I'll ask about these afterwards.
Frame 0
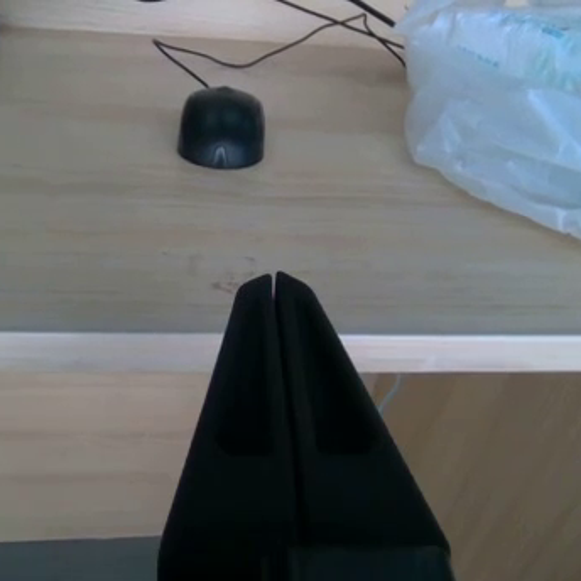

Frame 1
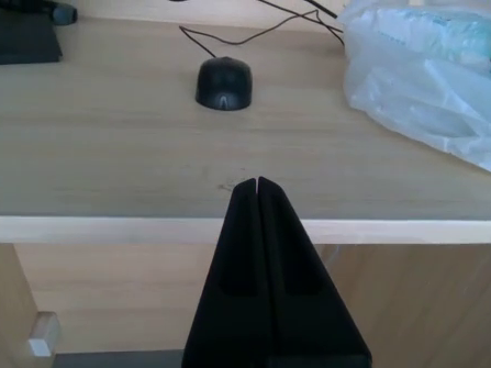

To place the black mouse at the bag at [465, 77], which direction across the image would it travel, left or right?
right

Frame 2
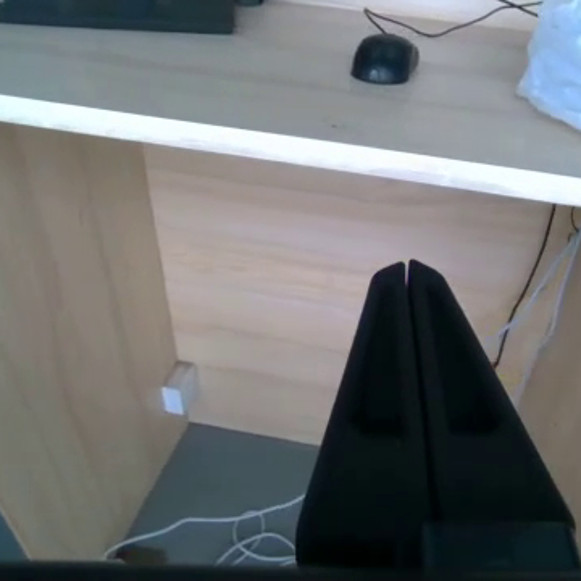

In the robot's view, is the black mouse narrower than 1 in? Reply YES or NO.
NO

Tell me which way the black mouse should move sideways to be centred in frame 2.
left

